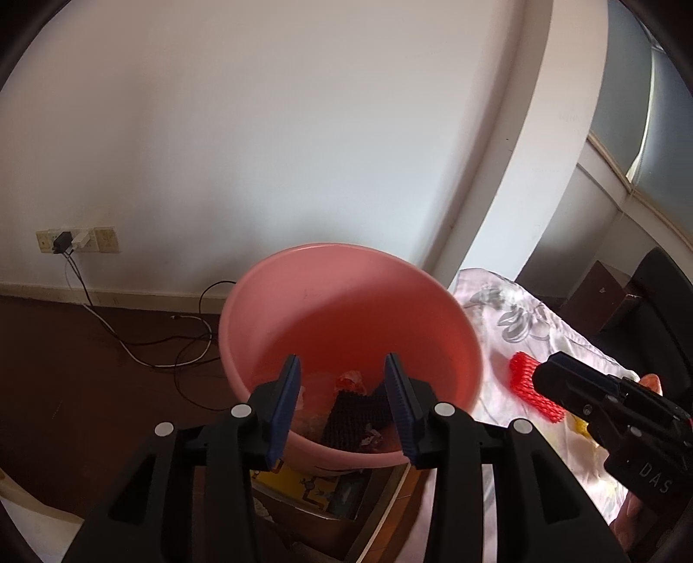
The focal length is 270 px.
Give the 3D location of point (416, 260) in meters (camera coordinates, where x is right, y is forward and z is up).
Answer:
(0.226, 0.817, 0.104)

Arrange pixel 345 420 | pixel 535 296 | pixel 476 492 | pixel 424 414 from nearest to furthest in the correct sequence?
pixel 476 492, pixel 424 414, pixel 345 420, pixel 535 296

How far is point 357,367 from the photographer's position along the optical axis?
0.378 meters

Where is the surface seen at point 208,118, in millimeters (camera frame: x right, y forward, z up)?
(-299, 434, 384)

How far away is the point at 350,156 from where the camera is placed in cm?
56.5

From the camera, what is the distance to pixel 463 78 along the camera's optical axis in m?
0.434

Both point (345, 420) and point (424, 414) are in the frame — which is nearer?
point (424, 414)

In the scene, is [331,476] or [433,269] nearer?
[331,476]

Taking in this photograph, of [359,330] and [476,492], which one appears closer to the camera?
[476,492]

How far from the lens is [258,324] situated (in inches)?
10.08

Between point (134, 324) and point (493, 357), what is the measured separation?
96.9cm

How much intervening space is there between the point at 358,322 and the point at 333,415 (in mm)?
122

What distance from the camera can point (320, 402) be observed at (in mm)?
357

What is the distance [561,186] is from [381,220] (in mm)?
571

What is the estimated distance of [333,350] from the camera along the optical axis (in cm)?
36.3

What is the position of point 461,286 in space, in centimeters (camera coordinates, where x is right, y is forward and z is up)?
(15.7, 33.5, 0.9)

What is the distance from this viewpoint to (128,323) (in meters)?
0.680

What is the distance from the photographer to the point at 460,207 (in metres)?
0.699

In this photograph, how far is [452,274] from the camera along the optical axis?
0.738m

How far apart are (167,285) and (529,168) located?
3.590 ft

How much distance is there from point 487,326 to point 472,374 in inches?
4.47

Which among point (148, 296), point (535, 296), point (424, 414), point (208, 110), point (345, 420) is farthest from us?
point (535, 296)

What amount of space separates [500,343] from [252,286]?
28.7 cm
